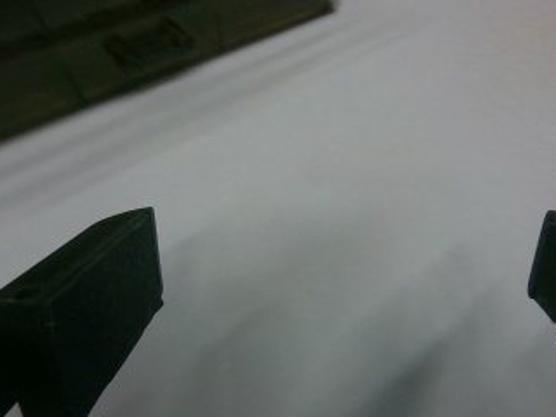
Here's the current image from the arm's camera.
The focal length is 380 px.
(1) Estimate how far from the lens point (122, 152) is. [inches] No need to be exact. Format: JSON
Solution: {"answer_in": 6}
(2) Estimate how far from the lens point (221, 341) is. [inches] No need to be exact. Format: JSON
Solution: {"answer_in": 5}
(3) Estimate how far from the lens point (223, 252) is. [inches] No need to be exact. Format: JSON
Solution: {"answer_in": 5}
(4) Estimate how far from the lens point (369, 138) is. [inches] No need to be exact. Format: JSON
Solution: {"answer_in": 7}
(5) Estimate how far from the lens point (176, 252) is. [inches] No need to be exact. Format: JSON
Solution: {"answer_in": 5}
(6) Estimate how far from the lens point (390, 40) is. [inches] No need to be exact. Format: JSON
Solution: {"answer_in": 8}
